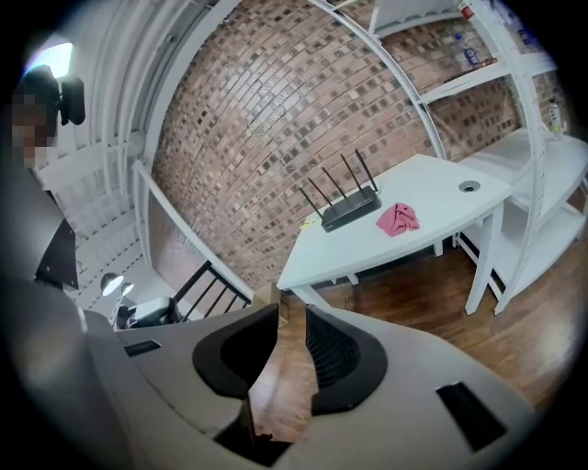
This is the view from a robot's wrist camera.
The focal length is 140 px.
Input: Estimate the camera's range to the cloth located at (399, 218). Use centimetres. Roughly is fine. Leave out the unit.
Output: 31
Input: The router located at (349, 208) — depth in centimetres? Roughly is fine. Leave out the unit.
Output: 53
Input: How far from the camera would you say the point at (191, 204) is in centimetres? Roughly is fine. Leave out the unit.
Output: 134
Input: Please report the distance between the lens and the point at (224, 296). Use centimetres. Roughly is fine. Leave out the unit.
Output: 168
